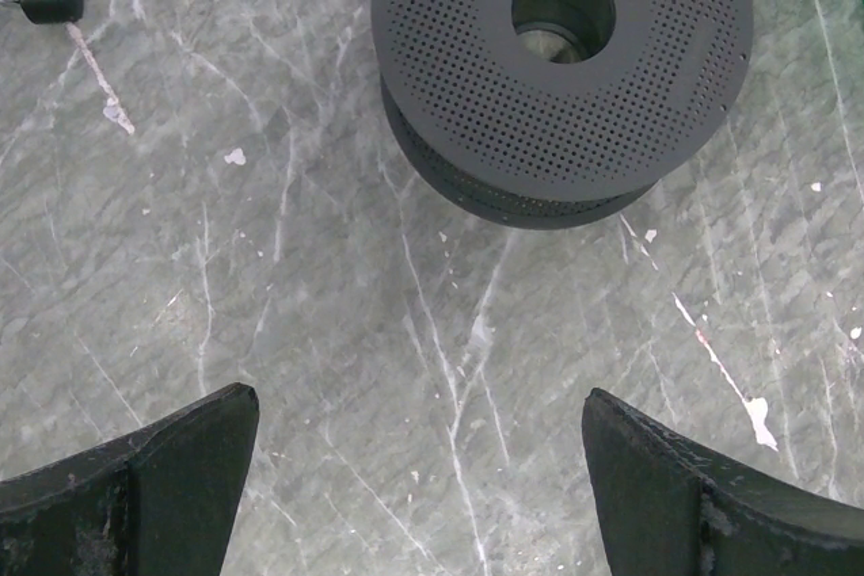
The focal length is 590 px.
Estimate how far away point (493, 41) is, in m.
0.30
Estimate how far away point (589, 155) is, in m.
0.30
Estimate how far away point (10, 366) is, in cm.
34.7
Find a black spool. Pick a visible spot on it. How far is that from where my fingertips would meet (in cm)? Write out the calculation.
Where the fingertips would meet: at (416, 397), depth ~ 14.9 cm
Black spool: at (555, 98), depth ~ 29.8 cm
Ahead = object depth - fingertip depth = 29.8 - 14.9 = 14.9 cm
Right of the fingertips ~ 6.5 cm
Down from the fingertips ~ -13.5 cm
Straight-line distance = sqrt(ahead**2 + right**2 + down**2) = sqrt(14.9**2 + 6.5**2 + (-13.5)**2) = 21.1 cm
